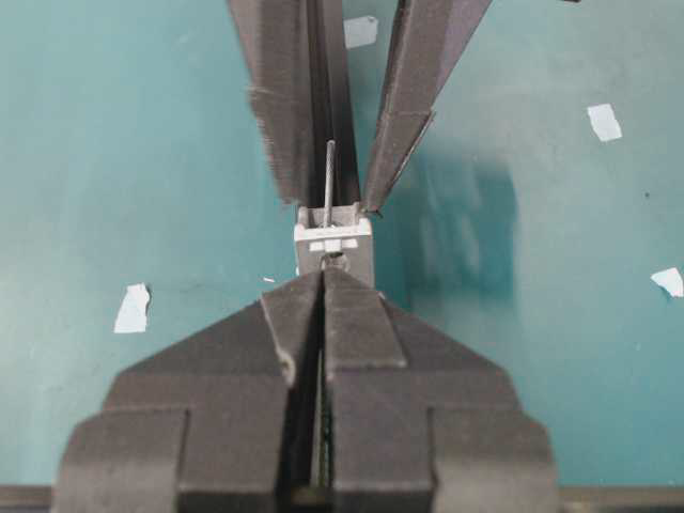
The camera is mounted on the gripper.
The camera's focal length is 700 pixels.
Q: what depth is pixel x=185, y=127 at
Give it in inches. Leave out the unit.
A: 11.0
Q: Estimate the true distance between pixel x=442, y=229 and pixel x=134, y=150. Give it in inches. Leave out the unit.
A: 4.9
Q: In this image, which is closer: pixel x=641, y=316 or pixel x=134, y=150?
A: pixel x=641, y=316
